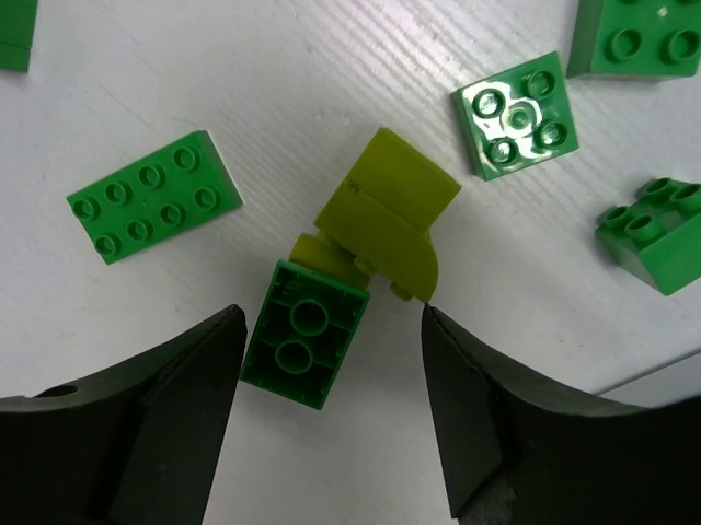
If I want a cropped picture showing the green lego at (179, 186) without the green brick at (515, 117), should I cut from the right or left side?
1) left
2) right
2)

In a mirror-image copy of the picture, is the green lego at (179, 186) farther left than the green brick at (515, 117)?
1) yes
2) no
2)

